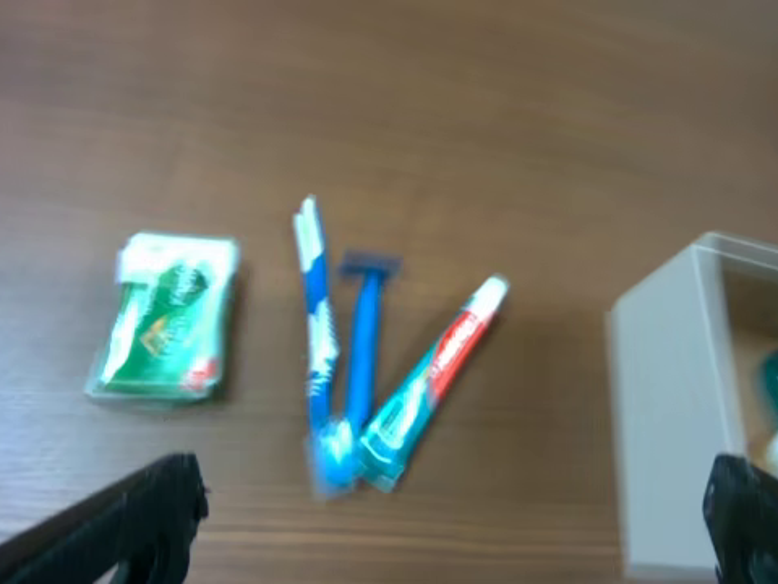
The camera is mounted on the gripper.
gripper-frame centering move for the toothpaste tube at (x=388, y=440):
3.9 cm left, 13.4 cm down
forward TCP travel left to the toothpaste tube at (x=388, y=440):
16.1 cm
